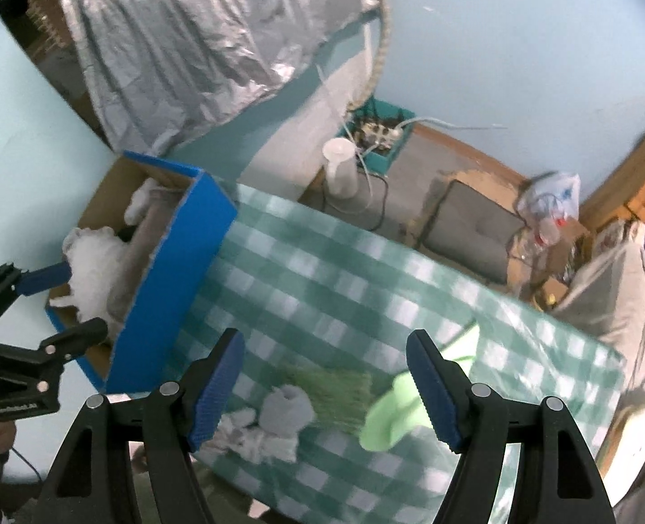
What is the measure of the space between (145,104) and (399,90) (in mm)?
1088

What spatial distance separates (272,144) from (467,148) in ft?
3.020

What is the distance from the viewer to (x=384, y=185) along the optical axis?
1.173 meters

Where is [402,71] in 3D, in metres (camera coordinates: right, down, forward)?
(0.340, -0.819, 0.953)

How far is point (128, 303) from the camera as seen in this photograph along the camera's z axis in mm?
284

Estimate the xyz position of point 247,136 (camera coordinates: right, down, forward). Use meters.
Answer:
(-0.216, -0.359, 0.717)

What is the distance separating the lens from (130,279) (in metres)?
0.287

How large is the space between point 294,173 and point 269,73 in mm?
581

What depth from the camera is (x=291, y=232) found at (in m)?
0.372

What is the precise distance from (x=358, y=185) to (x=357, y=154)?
5.36 inches

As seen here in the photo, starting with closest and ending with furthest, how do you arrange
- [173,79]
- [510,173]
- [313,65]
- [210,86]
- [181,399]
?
[181,399], [173,79], [210,86], [313,65], [510,173]

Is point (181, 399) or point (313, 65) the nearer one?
point (181, 399)

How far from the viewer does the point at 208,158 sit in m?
0.640

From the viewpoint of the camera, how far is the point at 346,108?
1093 millimetres

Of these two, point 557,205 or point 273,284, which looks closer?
point 273,284

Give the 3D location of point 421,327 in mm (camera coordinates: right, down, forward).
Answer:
(118, 78, 309)

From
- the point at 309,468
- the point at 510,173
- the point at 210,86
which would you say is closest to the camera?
the point at 309,468

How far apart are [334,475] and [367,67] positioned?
1.395 m

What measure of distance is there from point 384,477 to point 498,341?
219mm

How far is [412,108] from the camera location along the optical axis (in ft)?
3.661

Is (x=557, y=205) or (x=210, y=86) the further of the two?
(x=557, y=205)

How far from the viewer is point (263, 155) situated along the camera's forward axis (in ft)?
2.700

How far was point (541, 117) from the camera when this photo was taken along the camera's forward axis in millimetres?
712
